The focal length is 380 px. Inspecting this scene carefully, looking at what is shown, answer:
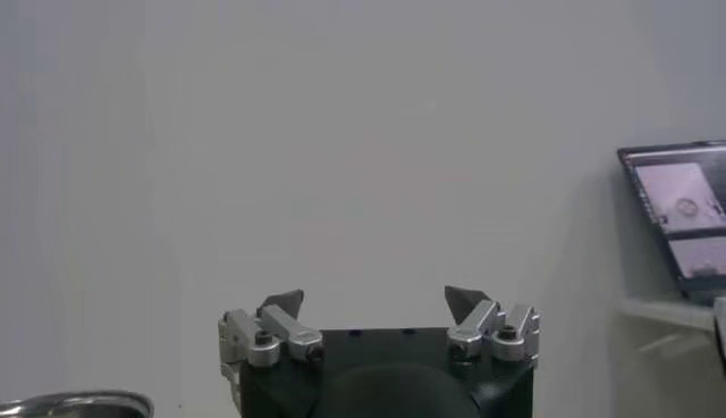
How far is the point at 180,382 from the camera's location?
1.865 feet

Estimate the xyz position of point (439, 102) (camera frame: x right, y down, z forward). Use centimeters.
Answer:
(12.1, -18.3, 60.7)

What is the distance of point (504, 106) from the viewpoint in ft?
1.999

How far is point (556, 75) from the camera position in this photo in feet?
2.026

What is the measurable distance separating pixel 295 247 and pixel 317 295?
0.272 feet

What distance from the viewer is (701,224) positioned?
21.46 inches

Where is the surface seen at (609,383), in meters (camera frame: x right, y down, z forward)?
(0.377, 0.258, 0.569)

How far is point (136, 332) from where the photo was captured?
57.8cm

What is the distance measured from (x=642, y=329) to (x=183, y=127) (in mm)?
785

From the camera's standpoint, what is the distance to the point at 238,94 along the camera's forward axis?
0.605m

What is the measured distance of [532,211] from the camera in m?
0.593

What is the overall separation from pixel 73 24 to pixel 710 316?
3.364 ft

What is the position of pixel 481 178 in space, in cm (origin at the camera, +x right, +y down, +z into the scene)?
(18.5, -5.8, 59.6)

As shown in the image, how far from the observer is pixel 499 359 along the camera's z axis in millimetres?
154

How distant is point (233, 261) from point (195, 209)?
0.341 ft

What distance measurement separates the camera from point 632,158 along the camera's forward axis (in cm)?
58.5

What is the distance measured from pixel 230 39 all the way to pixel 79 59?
0.260 m

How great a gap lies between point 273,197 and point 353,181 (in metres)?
0.129
